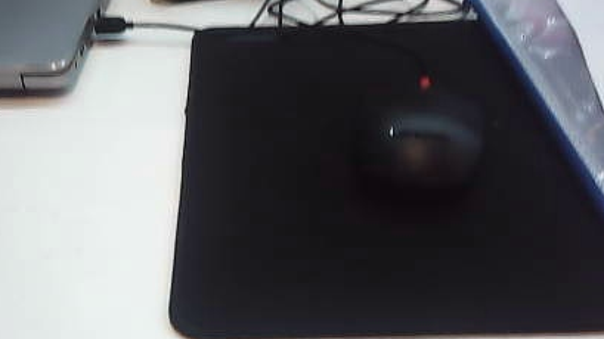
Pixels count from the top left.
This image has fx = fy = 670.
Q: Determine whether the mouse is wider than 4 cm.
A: Yes
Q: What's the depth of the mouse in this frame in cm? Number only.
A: 31
